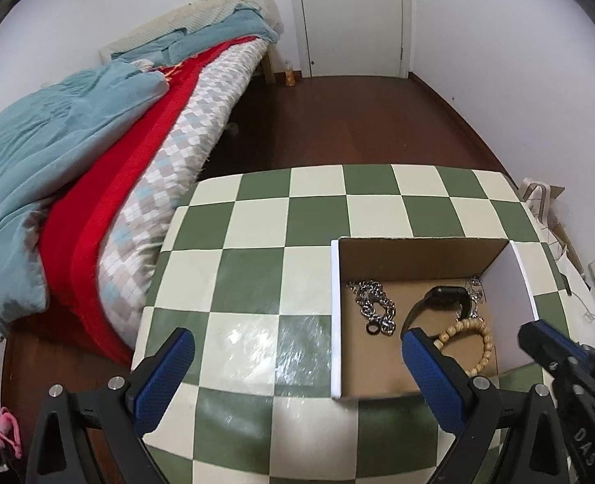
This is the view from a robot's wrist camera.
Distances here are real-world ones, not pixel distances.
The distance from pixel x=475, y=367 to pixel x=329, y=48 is 2218 millimeters.
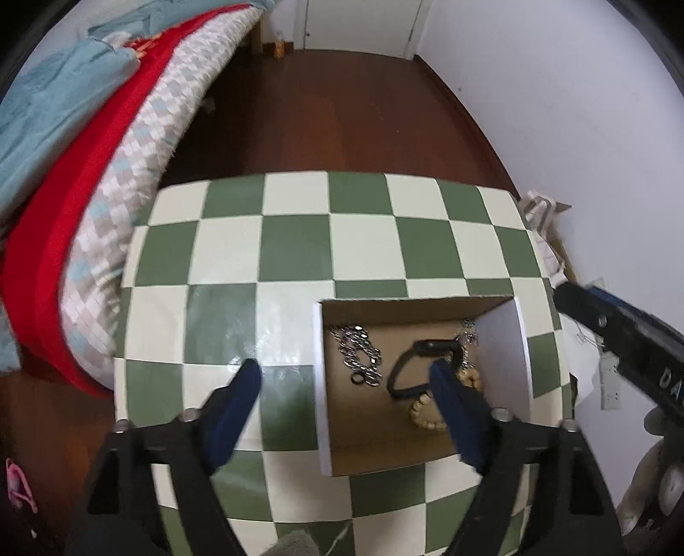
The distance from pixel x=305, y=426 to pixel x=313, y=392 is 32 millimeters.
